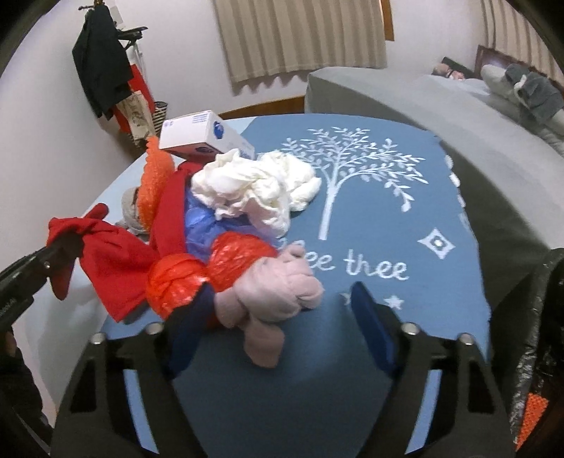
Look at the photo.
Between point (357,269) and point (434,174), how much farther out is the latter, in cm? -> Looks like 5.8 cm.
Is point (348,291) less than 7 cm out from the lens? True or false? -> false
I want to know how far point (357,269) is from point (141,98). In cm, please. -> Approximately 152.0 cm.
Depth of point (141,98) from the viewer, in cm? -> It's 94.6 cm away.
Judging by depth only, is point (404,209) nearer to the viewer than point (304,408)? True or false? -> false
